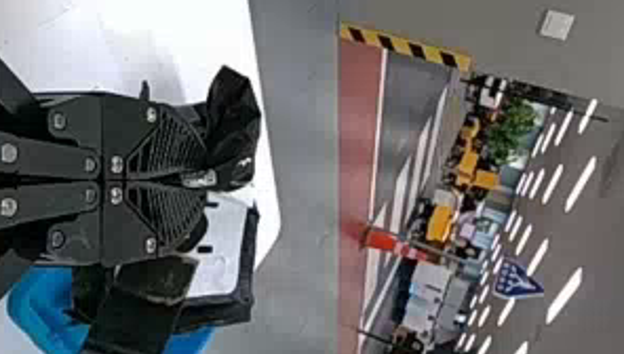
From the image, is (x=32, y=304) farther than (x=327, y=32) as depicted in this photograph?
No

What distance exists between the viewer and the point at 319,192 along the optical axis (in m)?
3.416

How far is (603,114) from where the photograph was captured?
268.50 inches

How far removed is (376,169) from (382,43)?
2248 millimetres

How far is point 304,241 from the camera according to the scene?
3475mm

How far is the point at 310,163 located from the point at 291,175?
0.859 feet

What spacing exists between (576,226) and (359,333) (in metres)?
3.499

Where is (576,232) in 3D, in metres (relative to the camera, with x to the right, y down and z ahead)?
(3.541, 0.749, 5.804)

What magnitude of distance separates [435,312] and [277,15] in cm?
776.4

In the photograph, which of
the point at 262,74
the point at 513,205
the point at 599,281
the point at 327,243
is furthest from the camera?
the point at 513,205

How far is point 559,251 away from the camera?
620.3 cm

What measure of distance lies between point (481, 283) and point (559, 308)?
12.901 ft

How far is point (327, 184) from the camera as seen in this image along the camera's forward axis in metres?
3.521

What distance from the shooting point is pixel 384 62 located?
3809mm

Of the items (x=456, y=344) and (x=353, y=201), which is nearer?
(x=353, y=201)

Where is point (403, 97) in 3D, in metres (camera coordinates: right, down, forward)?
(0.996, -0.857, 4.878)

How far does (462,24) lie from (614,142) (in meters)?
4.916

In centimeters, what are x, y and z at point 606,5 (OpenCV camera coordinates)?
(131.8, -77.4, 193.0)

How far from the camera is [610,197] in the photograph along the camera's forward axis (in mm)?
5198

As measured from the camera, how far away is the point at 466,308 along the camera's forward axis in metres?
9.133

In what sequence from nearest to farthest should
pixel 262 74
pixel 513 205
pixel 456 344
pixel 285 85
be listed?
pixel 262 74, pixel 285 85, pixel 456 344, pixel 513 205

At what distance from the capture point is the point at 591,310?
4.680 metres

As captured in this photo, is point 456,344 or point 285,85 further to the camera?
point 456,344
